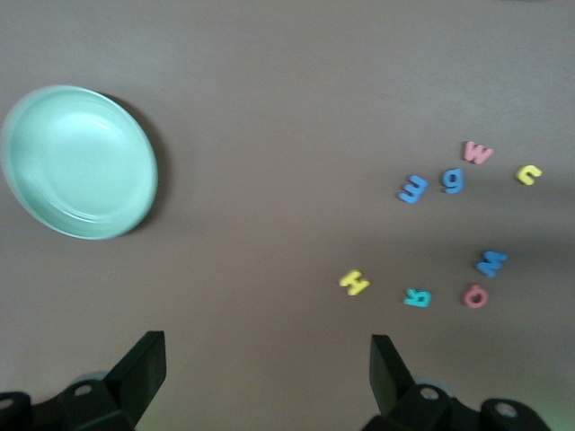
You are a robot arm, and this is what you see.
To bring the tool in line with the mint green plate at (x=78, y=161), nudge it left.
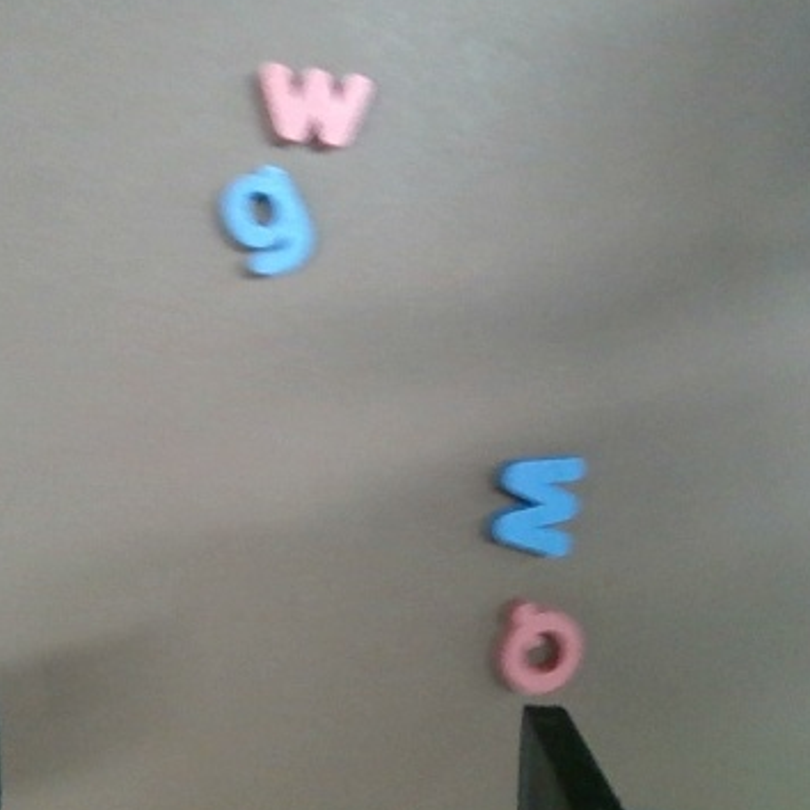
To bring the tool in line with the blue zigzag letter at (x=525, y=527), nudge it right.
